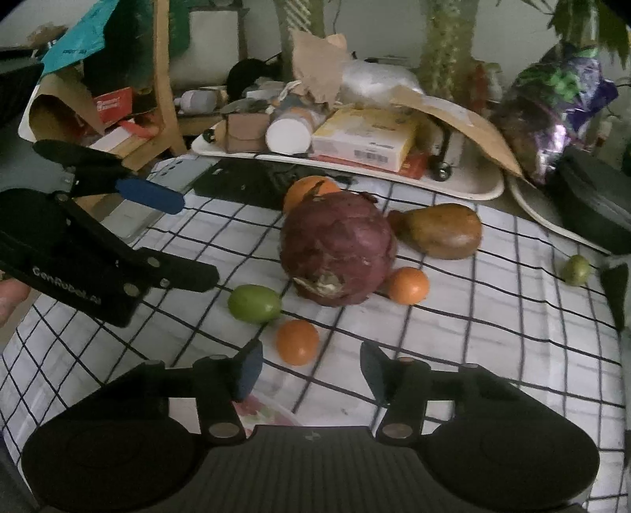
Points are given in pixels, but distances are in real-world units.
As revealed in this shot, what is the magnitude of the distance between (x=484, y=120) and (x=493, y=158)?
0.09 meters

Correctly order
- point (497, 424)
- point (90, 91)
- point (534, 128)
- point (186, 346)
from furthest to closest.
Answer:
point (90, 91) > point (534, 128) > point (186, 346) > point (497, 424)

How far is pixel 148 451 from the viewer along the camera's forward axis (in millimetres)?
43

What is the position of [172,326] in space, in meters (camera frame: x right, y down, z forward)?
(-0.108, 0.040, 0.209)

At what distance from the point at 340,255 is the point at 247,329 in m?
0.09

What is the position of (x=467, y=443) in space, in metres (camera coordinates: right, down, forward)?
(0.031, 0.034, 0.046)

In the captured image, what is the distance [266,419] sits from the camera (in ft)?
0.47

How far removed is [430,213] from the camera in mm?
223

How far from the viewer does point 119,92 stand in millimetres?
556

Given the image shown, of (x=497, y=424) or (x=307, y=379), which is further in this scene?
(x=307, y=379)

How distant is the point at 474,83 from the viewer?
1.676 ft

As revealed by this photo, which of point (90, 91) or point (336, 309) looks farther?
point (90, 91)

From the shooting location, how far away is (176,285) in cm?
14.5

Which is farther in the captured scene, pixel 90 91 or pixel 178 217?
pixel 90 91

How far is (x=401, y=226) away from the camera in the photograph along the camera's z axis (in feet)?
0.78

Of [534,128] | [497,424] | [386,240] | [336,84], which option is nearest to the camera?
[497,424]

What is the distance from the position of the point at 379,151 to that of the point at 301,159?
8.9cm

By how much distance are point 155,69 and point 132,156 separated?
0.816ft

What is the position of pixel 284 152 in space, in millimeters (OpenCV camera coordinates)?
(-33, -146, 332)

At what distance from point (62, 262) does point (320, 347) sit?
15.9 cm

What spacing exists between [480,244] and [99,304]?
262 mm

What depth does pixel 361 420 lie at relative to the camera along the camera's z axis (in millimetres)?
159

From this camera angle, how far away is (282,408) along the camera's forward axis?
0.14 meters
